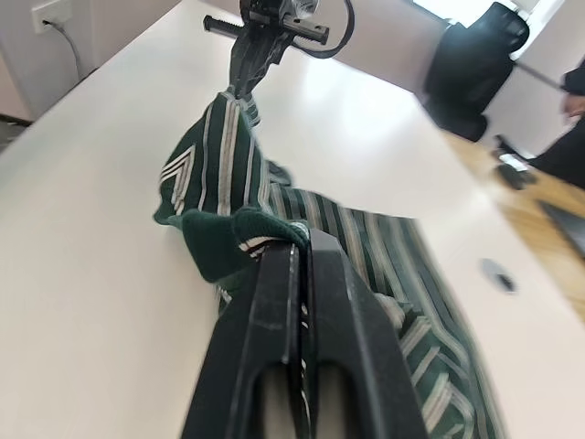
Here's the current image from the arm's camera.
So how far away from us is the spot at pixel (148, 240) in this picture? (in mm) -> 255
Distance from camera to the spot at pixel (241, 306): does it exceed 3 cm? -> Yes
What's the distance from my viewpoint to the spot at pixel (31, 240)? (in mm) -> 220
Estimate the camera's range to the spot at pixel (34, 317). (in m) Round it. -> 0.19
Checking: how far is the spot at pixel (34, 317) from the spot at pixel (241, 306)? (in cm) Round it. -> 21
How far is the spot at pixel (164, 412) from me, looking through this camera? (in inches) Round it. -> 7
